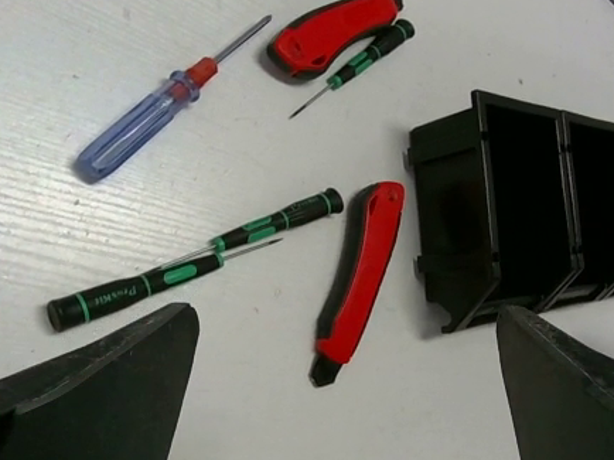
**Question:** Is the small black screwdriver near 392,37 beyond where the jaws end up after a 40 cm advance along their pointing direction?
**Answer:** No.

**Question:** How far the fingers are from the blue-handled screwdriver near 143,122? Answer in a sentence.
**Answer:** The separation between the fingertips and the blue-handled screwdriver near 143,122 measures 21.6 cm.

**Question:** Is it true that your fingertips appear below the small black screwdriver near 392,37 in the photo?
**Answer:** Yes.

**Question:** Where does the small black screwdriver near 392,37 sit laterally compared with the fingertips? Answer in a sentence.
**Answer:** I need to move sideways to line up with the small black screwdriver near 392,37, and the move is 2.6 cm to the right.

